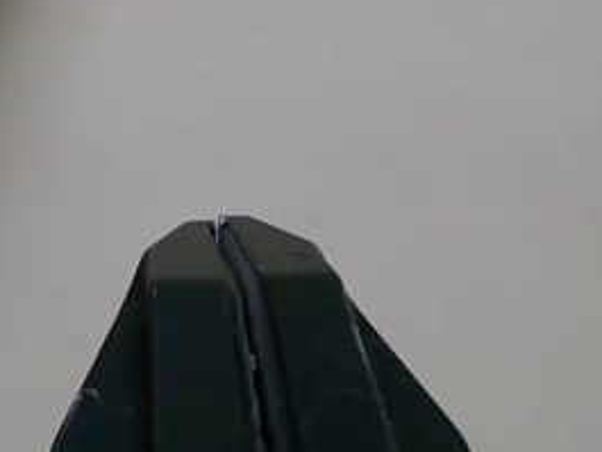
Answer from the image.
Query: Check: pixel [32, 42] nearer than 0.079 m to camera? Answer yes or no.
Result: no
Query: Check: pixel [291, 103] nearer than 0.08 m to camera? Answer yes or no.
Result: no
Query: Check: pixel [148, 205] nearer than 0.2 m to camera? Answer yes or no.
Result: yes
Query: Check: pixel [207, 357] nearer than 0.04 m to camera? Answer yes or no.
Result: no
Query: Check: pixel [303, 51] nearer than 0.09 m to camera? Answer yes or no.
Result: no
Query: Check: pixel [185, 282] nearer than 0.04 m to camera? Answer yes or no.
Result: no
